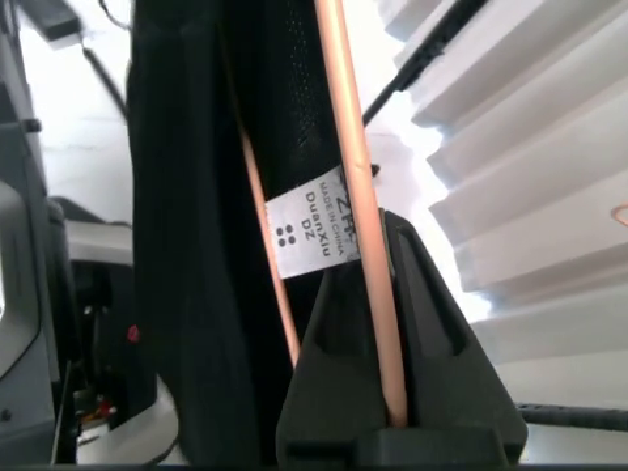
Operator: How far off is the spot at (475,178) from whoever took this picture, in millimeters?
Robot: Around 1245mm.
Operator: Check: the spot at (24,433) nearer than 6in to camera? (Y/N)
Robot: N.
